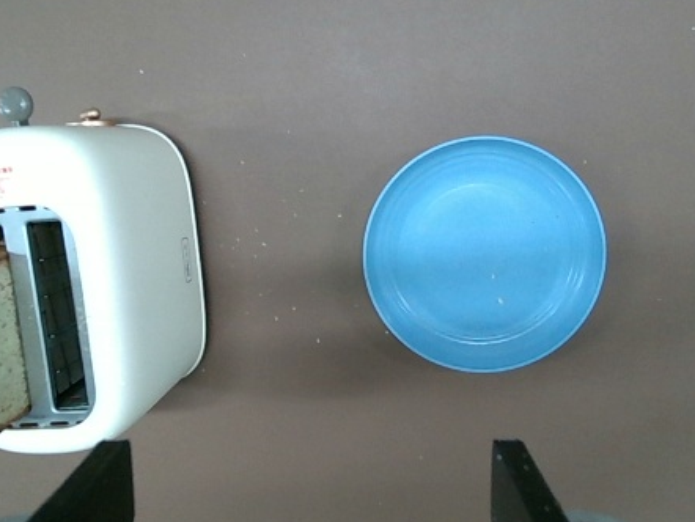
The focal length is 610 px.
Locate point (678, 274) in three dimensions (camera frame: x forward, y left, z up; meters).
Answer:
(0.513, -0.281, -0.011)

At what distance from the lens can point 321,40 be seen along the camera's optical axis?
0.51m

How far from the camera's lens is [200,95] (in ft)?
1.72

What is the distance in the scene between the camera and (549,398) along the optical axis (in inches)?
21.46

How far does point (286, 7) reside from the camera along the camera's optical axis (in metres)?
0.50

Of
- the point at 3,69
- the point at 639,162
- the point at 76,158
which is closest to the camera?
the point at 76,158

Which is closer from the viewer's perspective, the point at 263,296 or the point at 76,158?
the point at 76,158

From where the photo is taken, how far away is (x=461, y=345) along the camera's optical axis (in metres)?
0.53

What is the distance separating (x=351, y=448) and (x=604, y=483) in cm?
22.9

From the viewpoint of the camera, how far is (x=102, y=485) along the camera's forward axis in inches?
5.38

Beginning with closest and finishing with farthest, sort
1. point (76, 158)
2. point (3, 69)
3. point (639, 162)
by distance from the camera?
1. point (76, 158)
2. point (639, 162)
3. point (3, 69)

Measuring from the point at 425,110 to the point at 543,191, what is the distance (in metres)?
0.12

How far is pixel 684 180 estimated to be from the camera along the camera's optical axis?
498mm

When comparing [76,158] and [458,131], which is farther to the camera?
[458,131]

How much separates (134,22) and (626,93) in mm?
422

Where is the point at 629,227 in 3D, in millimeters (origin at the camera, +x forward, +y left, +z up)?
(510, -238, 29)

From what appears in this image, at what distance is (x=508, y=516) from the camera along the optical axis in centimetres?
13.8

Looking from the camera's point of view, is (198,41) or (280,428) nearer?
(198,41)

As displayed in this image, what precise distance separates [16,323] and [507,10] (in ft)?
1.43

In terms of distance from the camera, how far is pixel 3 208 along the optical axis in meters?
0.40

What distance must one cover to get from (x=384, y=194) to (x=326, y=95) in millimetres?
100

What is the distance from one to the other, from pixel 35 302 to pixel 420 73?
34.0cm

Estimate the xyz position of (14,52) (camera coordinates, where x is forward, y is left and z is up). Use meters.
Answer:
(0.534, 0.298, 0.187)
